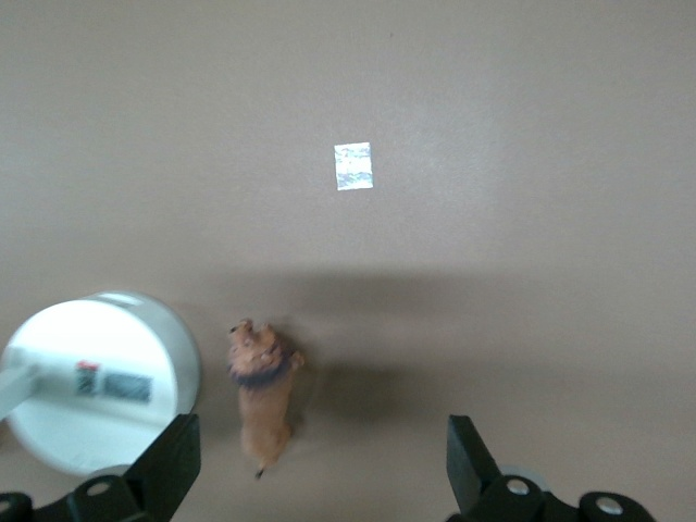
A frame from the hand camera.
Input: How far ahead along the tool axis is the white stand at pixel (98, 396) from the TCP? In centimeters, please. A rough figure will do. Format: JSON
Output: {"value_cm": 11}
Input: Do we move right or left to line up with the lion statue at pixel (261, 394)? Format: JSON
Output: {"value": "left"}
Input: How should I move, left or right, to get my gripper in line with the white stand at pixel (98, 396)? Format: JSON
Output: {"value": "left"}
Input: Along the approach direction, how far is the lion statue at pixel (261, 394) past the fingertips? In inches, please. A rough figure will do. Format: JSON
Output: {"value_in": 3}
